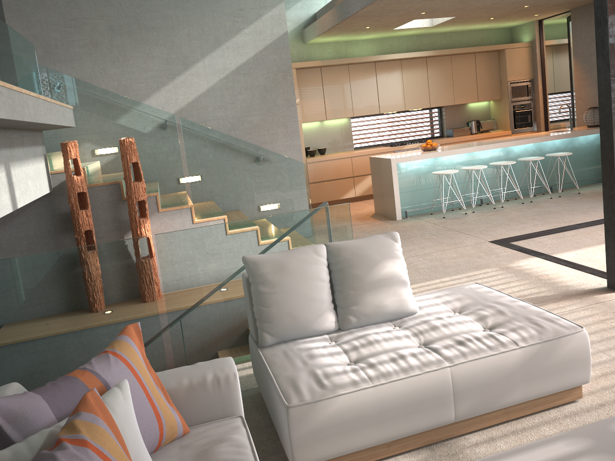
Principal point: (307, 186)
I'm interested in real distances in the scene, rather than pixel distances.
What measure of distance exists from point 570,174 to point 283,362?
22.7 feet

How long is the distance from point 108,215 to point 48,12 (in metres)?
2.72

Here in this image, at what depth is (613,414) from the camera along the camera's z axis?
2.59 m

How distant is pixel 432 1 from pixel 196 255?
17.2ft

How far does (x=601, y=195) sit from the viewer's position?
7.73 m

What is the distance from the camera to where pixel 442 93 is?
1017cm

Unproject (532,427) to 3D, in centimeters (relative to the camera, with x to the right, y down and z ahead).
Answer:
(108, 117, 256)

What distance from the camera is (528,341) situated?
2.59 m

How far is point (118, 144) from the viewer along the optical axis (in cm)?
528

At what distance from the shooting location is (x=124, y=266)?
132 inches

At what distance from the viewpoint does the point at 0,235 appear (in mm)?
4984

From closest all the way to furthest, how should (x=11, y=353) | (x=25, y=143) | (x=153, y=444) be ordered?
(x=153, y=444)
(x=11, y=353)
(x=25, y=143)

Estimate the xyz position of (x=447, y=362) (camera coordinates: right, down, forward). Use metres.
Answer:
(0.65, 0.83, 2.48)

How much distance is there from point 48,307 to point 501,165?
21.0 feet

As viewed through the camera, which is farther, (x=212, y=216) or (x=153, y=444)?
(x=212, y=216)

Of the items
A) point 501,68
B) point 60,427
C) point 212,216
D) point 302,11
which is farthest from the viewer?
point 501,68

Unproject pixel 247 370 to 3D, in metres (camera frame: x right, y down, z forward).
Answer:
(-0.40, 1.22, 3.51)

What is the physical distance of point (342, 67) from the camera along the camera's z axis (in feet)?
31.4

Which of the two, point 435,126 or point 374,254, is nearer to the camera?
point 374,254

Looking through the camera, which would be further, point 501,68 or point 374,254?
point 501,68

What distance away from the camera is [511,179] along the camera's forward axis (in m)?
7.86

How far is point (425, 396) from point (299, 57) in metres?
8.07

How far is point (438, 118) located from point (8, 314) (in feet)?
29.8
